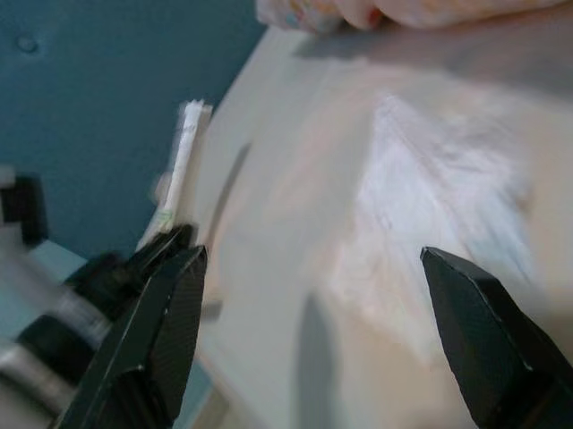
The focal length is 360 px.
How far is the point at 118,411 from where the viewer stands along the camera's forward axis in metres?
0.062

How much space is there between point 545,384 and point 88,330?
194 millimetres

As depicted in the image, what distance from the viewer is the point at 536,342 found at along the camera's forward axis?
0.069m

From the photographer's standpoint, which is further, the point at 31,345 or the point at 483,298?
the point at 31,345

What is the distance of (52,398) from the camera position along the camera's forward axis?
17.5 cm

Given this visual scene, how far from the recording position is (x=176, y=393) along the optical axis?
7.7 centimetres

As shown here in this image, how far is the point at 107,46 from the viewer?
22.71 inches

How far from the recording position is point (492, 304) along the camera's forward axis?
7.6cm

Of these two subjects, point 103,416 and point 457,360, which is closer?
point 103,416

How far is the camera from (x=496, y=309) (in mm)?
75

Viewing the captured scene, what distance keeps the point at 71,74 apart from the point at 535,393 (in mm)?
663

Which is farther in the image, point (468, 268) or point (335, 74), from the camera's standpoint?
point (335, 74)

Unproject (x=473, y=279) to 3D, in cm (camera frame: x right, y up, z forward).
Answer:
(4.3, -1.6, 8.3)

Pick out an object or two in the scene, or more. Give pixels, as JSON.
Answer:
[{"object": "tissue", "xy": [420, 215]}]

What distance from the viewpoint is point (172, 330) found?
0.076 meters

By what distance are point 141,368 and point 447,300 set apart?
72mm

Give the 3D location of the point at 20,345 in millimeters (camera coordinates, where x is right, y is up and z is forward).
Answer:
(-130, -66, 178)
